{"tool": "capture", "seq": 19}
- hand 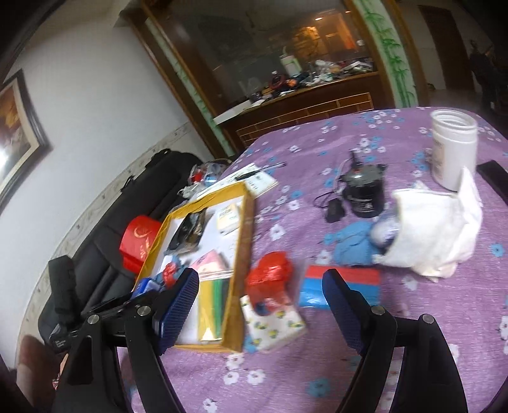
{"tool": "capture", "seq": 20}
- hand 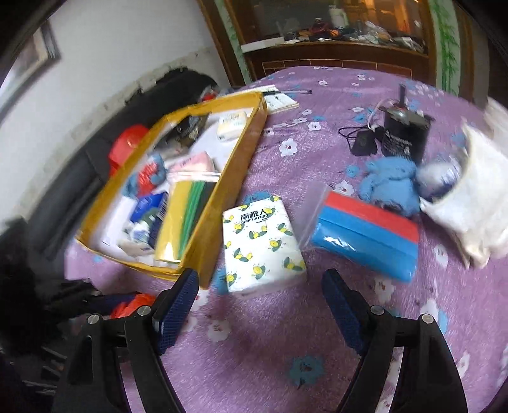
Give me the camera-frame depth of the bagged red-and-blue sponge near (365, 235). 11.6 cm
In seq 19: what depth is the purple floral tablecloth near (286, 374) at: 14.6 cm
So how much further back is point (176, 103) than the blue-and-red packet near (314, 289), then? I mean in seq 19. 138.1 cm
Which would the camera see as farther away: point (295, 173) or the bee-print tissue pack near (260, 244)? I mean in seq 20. Point (295, 173)
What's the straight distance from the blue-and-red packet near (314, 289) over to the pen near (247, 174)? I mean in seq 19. 38.6 cm
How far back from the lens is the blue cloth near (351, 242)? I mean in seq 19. 18.6 cm
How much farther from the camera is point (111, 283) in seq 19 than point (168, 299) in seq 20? 77.4 cm
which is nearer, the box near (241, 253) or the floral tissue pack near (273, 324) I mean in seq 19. The floral tissue pack
